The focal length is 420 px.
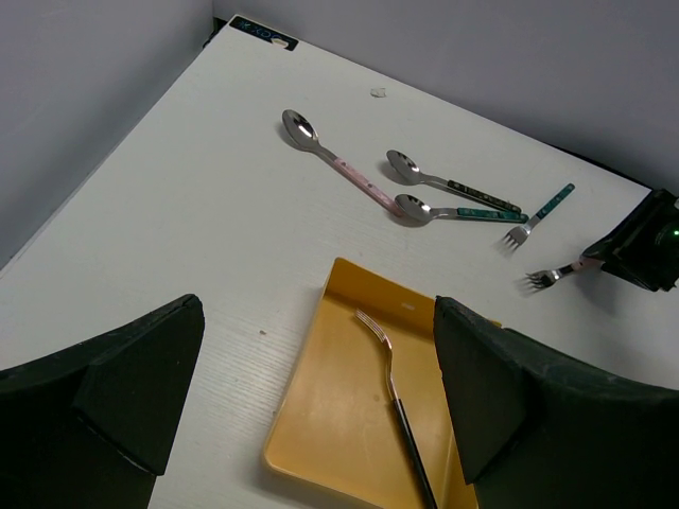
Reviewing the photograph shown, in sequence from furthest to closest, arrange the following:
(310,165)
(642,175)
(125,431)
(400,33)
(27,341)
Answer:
(642,175), (400,33), (310,165), (27,341), (125,431)

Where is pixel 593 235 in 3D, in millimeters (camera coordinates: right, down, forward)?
(389, -34, 613)

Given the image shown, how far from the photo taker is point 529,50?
603mm

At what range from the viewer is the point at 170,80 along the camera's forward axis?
0.632 meters

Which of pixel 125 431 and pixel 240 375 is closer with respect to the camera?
pixel 125 431

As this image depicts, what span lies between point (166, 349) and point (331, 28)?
66.7 centimetres

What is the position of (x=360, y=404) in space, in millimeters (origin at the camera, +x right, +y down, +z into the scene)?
(28, 145, 412)

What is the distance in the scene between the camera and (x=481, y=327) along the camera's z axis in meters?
0.109

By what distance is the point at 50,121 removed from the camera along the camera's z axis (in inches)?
16.88

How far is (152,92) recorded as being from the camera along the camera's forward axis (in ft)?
1.944

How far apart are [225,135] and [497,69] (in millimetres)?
426

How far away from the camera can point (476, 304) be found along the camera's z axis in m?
0.505

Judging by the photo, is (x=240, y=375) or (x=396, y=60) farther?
(x=396, y=60)

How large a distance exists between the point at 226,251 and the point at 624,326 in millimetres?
516

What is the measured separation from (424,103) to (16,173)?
1.845ft

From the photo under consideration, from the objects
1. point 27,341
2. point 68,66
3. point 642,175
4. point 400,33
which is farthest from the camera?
point 642,175

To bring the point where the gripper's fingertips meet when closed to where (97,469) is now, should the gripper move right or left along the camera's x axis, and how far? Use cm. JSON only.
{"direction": "left", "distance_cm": 4.3}

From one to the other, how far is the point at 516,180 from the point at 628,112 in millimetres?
206

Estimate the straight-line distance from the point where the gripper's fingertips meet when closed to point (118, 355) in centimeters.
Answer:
7.1

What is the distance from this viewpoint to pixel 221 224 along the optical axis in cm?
48.0

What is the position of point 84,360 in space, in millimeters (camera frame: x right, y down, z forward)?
(-52, 21, 86)

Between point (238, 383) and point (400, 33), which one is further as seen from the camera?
point (400, 33)

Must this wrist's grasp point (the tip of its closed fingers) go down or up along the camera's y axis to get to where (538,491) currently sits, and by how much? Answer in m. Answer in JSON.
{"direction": "down", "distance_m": 0.026}

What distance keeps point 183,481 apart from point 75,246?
258mm

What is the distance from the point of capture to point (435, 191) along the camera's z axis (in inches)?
22.89

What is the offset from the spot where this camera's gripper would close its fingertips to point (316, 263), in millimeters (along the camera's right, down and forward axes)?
(-12, -11, 333)

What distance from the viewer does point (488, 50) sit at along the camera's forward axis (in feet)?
2.032
